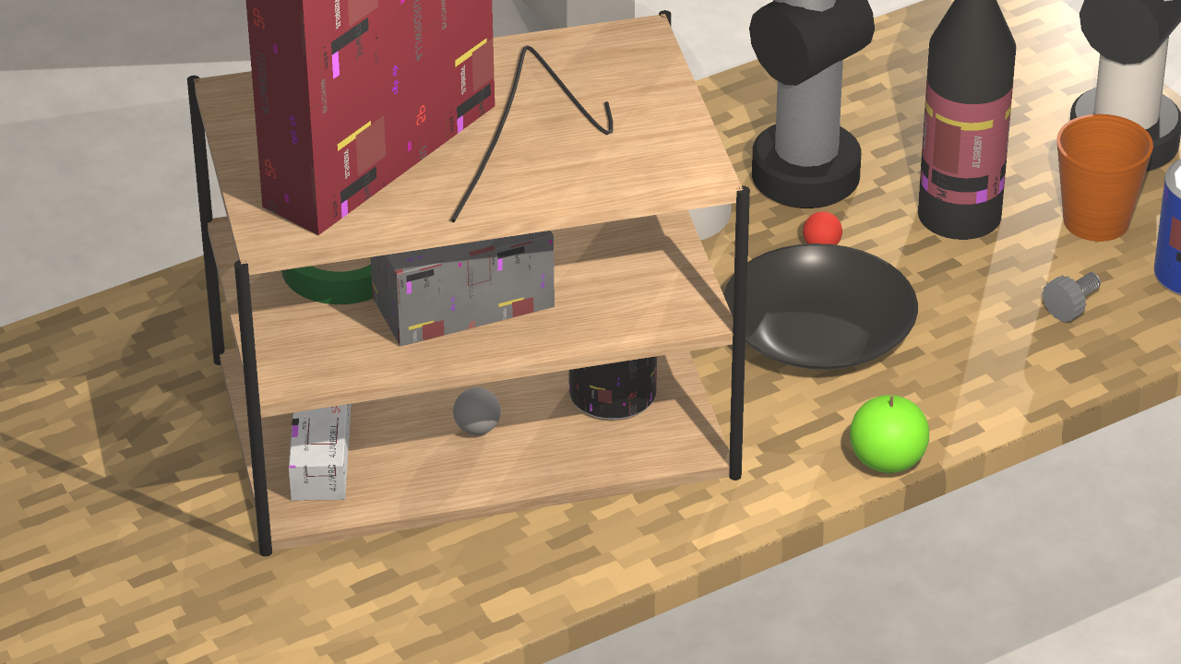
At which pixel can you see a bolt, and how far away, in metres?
(1068, 295), 3.096 metres

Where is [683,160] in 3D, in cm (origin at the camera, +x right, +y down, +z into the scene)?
(7.3, -13.5, 280.7)

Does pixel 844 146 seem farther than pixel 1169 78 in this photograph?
No

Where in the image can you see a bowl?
(825, 305)

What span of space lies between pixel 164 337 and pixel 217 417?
120 millimetres

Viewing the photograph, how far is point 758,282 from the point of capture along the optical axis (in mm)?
3138

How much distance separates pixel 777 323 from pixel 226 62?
1.573 meters

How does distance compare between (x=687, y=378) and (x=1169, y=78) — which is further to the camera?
(x=1169, y=78)

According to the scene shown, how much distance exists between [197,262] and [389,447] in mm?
322

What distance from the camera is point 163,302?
10.325 ft

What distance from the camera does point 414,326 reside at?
284.8 centimetres

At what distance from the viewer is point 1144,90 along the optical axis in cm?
324.9

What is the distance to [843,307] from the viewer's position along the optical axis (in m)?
3.131

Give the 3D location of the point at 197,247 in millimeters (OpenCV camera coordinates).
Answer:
(-465, -100, 4226)

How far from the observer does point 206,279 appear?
302.5 centimetres

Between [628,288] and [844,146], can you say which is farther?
[844,146]

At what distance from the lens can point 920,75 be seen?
134.16 inches

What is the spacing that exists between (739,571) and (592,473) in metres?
0.151

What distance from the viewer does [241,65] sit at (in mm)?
4513
